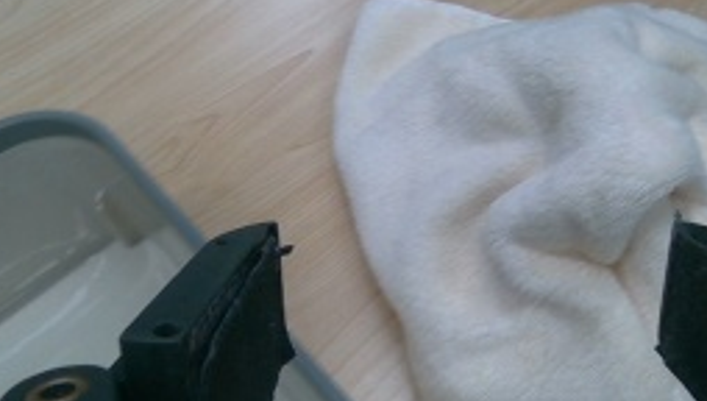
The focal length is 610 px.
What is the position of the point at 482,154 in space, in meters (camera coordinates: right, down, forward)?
(0.056, -0.019, 0.255)

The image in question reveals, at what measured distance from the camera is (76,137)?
25.1 centimetres

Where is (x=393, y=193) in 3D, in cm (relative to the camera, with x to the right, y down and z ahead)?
(2.0, -0.3, 28.3)

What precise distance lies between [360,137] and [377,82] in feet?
0.140

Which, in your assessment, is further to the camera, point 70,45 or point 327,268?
point 70,45

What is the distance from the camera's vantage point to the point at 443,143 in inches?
10.81

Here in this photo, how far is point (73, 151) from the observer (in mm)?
257

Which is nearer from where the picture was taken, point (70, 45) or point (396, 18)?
point (396, 18)

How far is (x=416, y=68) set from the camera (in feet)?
0.982

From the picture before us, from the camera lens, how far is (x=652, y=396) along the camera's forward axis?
0.683 feet

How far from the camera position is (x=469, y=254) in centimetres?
24.6

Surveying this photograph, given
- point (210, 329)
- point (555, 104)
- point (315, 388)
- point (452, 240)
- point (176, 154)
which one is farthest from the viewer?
point (176, 154)

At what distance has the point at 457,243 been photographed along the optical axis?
0.817 ft

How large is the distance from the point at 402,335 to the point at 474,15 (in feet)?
0.629

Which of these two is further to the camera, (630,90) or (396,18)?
(396,18)

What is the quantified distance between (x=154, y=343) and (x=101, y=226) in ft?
0.824

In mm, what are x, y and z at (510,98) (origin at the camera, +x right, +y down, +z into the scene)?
(65, -42, 246)

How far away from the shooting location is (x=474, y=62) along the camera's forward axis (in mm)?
264

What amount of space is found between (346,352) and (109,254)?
0.128 metres

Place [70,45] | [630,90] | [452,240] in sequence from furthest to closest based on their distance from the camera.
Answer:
[70,45] > [452,240] > [630,90]

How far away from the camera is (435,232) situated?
253mm

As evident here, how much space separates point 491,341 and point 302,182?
0.471 feet
